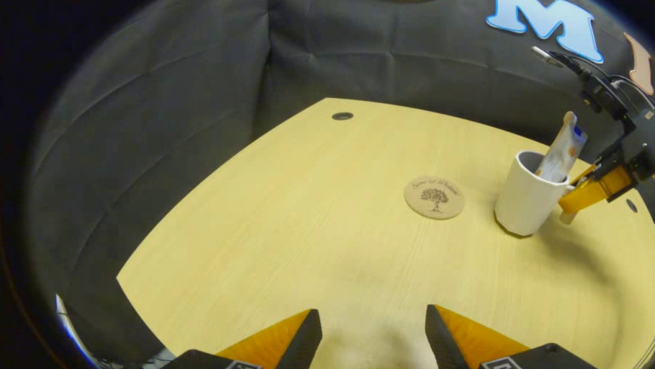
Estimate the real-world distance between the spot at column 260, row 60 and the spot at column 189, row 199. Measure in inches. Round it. 32 inches
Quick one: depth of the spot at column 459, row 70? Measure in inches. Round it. 22 inches
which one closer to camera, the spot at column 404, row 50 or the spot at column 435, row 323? the spot at column 435, row 323
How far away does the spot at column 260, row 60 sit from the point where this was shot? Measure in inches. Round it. 35 inches
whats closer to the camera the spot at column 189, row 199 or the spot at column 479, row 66 the spot at column 189, row 199
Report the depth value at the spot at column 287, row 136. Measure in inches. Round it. 22 inches
